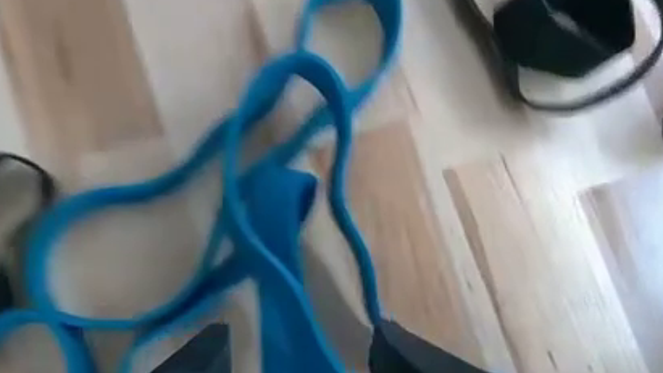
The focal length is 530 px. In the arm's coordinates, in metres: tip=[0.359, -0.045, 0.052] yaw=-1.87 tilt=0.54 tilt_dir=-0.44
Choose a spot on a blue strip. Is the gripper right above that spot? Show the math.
Blue strip: at (268, 191)
Spot straight below the gripper: (282, 343)
Error right in the image ≈ -0.005 m
Error up in the image ≈ 0.043 m
Image right, in the arm's axes = (cos(yaw), sin(yaw)) = (cos(-1.87), sin(-1.87)) = (-0.295, -0.956)
Image up, in the arm's axes = (-sin(yaw), cos(yaw)) = (0.956, -0.295)
Move = error right · image right + error up · image up = -0.005 · (-0.295, -0.956) + 0.043 · (0.956, -0.295) = (0.043, -0.008) m
Target = tip + move = (0.359, -0.045) + (0.043, -0.008) = (0.402, -0.053) m
Distance to move = √(0.043² + (-0.008)²) = 0.044 m
Lined up (within 0.02 m)? 0.044 ≥ 0.02, so no
